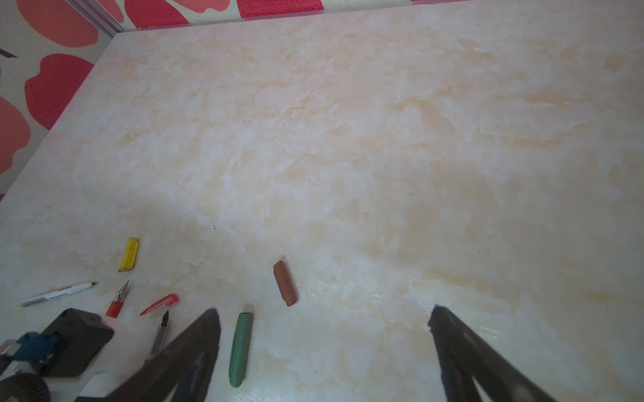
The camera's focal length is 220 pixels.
<question>Looking down the gripper's axis, how far ahead of the tips is the maroon cap seen at 284,282?
a. 5.2 cm b. 23.2 cm c. 11.0 cm</question>
<answer>c.</answer>
<question>The white yellow-tipped pen seen at 57,293, relative to the gripper: left side or right side?
a. left b. right</question>
<answer>a.</answer>
<question>Is the gripper going to be short of the yellow cap seen at 128,255 even after moving 22 cm in the direction it points?
a. Yes b. No</question>
<answer>b.</answer>
<question>In this wrist-cam shot, should you move up or down to point straight at the green cap seen at 240,347?
a. down b. up</question>
<answer>a.</answer>
<question>Quick one: is the green cap seen at 240,347 leftward of the tool tip?
a. No b. Yes</question>
<answer>b.</answer>
<question>please estimate depth for the white yellow-tipped pen seen at 57,293
a. 14.4 cm b. 31.5 cm</question>
<answer>b.</answer>
<question>What is the lateral distance, with direction, from the gripper tips to the yellow cap seen at 128,255?
a. 26.4 cm to the right b. 26.4 cm to the left</question>
<answer>b.</answer>
